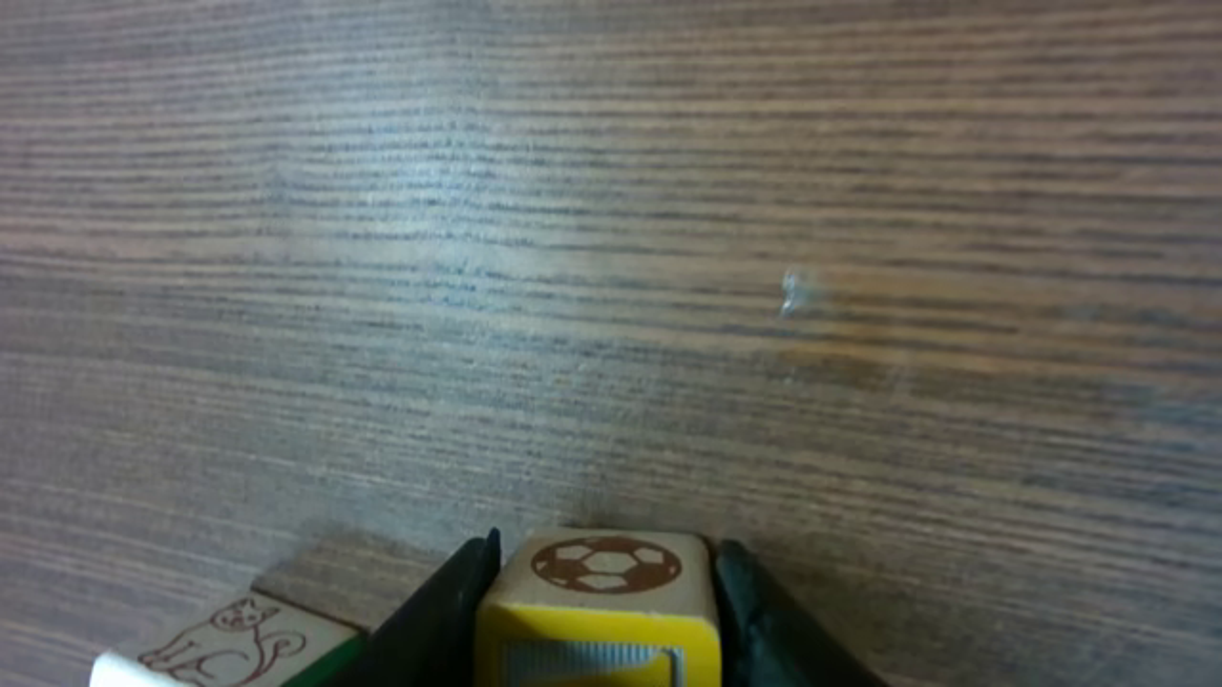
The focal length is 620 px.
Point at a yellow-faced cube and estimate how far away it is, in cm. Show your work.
Location: (596, 617)
Opposite edges: (480, 607), (715, 607)
Size in the image = 715 - 480 = 235 px
Actual size ~ 3.0 cm
Distance = focal length * actual size / size in the image = 620 * 3.0 / 235 = 7.9 cm
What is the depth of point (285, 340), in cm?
12.8
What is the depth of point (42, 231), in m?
0.150
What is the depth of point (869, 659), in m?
0.095
